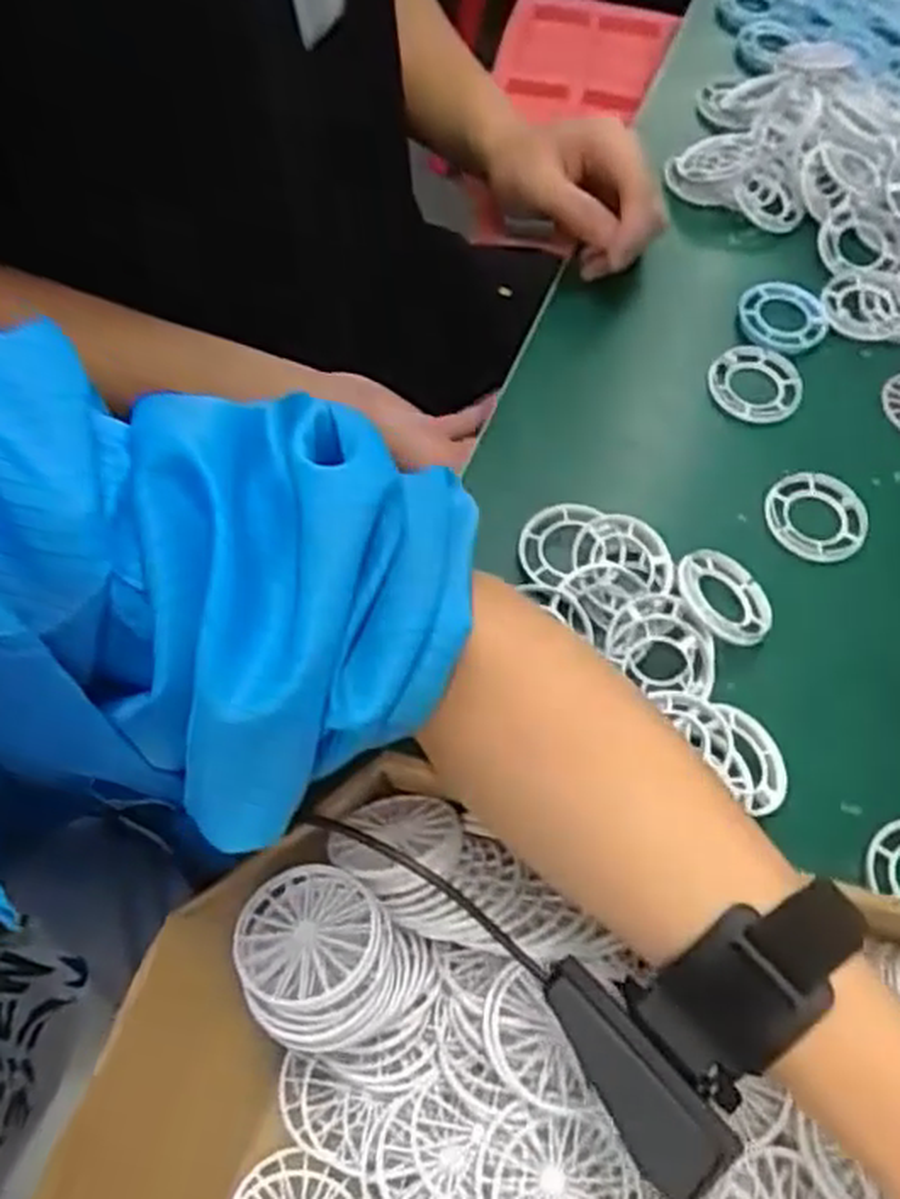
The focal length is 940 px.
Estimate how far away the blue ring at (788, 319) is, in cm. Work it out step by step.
Edge pixels: (736, 320), (828, 320)
Actual span ≈ 5.5 cm
Span in the image = 828 − 736 = 92 px
Depth = focal length × actual span / span in the image = 940 × 5.5 / 92 = 56.2 cm
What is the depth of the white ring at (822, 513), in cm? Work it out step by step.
Edge pixels: (764, 519), (869, 519)
Actual span ≈ 5.5 cm
Span in the image = 869 − 764 = 105 px
Depth = focal length × actual span / span in the image = 940 × 5.5 / 105 = 49.2 cm
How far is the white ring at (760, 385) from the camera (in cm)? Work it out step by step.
Edge pixels: (706, 384), (803, 385)
Actual span ≈ 5.6 cm
Span in the image = √((803 − 706)² + (385 − 384)²) = 97 px
Depth = focal length × actual span / span in the image = 940 × 5.6 / 97 = 54.3 cm
